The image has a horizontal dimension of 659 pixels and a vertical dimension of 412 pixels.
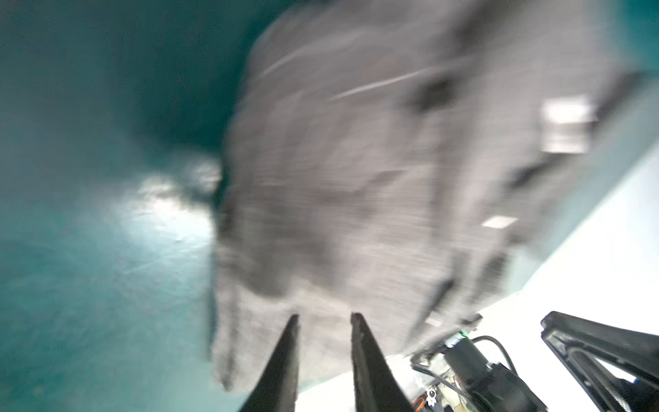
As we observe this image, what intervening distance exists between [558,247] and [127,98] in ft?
2.313

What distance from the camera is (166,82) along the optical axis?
68mm

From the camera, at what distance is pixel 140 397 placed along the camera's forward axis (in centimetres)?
14.1

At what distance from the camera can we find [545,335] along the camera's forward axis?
17.5 cm

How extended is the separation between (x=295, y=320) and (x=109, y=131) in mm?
85

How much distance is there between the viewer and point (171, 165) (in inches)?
3.16

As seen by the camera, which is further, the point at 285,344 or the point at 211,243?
the point at 211,243

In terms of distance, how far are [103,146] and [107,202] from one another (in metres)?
0.019

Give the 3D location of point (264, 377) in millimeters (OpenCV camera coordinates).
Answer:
(-17, 46, 64)

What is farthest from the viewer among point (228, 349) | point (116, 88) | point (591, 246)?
point (591, 246)

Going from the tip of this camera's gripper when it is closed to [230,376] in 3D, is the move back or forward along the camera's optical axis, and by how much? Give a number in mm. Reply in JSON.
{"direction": "forward", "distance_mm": 48}

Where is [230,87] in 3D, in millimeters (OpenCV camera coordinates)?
(-31, -35, 75)

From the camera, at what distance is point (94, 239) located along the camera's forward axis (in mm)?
82

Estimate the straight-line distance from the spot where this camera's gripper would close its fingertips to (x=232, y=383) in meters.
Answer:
0.095

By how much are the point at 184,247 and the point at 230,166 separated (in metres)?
0.040

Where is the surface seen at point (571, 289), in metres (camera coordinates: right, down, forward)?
(0.575, 0.189, 0.538)

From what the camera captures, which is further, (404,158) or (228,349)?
(228,349)

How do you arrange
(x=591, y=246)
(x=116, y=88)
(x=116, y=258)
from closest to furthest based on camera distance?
(x=116, y=88) < (x=116, y=258) < (x=591, y=246)

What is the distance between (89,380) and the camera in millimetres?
116

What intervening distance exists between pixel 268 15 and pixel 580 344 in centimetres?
26.3

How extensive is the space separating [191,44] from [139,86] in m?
0.018

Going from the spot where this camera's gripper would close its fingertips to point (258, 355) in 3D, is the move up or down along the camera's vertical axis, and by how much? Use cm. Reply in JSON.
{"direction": "down", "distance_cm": 3.4}

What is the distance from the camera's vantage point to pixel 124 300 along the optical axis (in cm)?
10.0

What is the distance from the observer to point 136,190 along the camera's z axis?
0.080 metres

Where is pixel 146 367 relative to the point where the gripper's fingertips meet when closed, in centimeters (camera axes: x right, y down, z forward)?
(-10.0, 3.5, 3.5)

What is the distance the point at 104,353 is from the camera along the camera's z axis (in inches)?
4.37

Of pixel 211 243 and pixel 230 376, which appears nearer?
pixel 211 243
